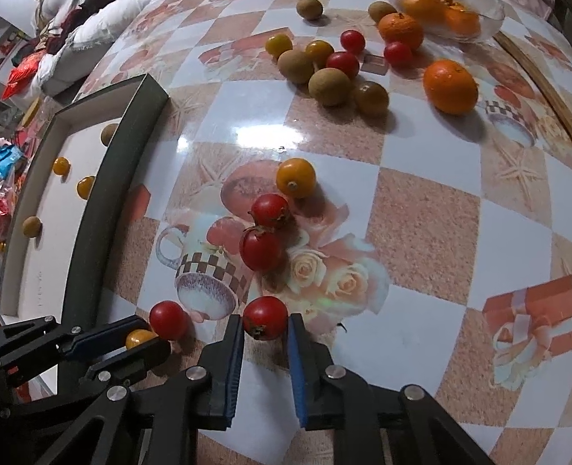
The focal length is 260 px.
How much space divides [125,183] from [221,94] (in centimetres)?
10.6

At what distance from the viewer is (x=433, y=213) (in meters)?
0.130

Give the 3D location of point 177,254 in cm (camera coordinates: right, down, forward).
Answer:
(-7.0, 1.3, 16.0)

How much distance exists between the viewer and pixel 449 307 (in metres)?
0.115

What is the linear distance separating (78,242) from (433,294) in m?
0.226

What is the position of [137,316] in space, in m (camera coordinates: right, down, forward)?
(-0.098, 0.055, 0.148)

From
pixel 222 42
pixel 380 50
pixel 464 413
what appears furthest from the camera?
pixel 222 42

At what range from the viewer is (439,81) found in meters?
0.121

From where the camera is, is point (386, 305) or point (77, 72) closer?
point (386, 305)

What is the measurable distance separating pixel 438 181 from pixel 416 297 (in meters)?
0.068

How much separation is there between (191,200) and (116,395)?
0.437ft

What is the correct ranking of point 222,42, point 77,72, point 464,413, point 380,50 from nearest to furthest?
point 464,413
point 380,50
point 222,42
point 77,72

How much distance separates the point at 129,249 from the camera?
17.1 cm

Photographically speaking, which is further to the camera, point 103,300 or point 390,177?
point 103,300

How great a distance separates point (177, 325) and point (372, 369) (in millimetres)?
109

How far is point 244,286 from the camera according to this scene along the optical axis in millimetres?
144

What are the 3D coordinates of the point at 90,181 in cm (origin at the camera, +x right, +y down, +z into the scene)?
(-16.4, -4.8, 17.6)

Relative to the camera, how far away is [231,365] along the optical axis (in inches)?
3.13

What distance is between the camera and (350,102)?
15.9cm

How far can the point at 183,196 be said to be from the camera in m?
0.169

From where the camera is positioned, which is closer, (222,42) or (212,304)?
(212,304)

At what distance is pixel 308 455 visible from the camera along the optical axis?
0.109m

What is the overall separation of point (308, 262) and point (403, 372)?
0.259ft
